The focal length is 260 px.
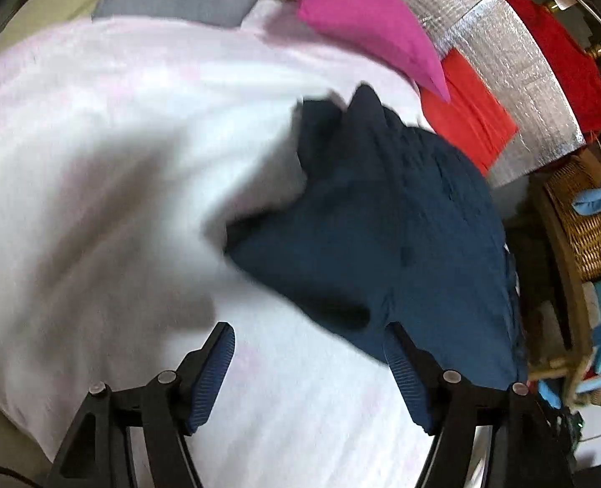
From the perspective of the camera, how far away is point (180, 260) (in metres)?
0.141

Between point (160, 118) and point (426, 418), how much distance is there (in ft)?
0.792

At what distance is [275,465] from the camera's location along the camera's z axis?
0.116 metres

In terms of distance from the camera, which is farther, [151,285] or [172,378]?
[151,285]

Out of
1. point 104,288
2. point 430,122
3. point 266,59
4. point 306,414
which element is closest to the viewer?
point 104,288

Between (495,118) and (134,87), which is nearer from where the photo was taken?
(134,87)

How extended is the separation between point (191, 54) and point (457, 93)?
833 millimetres

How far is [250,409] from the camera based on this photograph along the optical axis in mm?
127

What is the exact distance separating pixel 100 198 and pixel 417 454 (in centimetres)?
34.5

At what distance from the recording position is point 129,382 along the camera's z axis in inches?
3.93

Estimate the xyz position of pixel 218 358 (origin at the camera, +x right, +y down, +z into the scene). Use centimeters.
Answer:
(-3.2, 4.3, 8.7)

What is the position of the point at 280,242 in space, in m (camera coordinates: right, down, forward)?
(-0.011, -0.001, 0.136)

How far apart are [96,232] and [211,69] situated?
0.670 feet

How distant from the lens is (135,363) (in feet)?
0.347

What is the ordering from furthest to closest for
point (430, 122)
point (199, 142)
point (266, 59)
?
point (430, 122) > point (266, 59) > point (199, 142)

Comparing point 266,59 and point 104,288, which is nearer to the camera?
point 104,288

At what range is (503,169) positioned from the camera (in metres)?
0.829

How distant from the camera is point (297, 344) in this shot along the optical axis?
16.1 centimetres

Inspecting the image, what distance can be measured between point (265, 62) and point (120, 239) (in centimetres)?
27.9

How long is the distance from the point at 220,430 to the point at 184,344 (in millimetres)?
55

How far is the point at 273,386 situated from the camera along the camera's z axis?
14.1cm

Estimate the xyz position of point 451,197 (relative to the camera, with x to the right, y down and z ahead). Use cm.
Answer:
(15.9, -5.1, 23.5)

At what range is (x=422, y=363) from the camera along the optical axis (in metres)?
0.075
